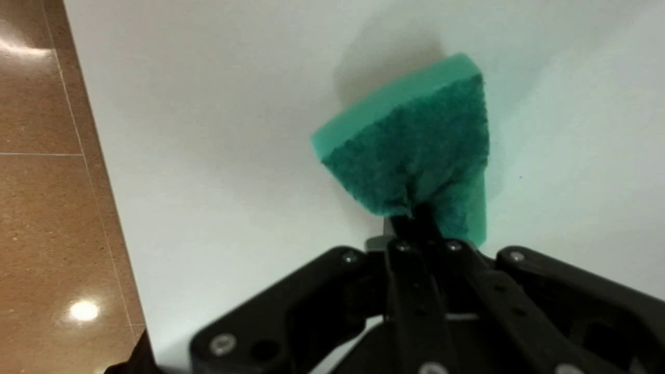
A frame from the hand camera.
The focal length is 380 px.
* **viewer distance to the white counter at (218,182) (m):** 0.169
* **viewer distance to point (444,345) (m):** 0.076
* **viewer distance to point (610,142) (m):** 0.168
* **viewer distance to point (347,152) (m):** 0.139
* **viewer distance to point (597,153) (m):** 0.170
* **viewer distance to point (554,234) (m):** 0.188
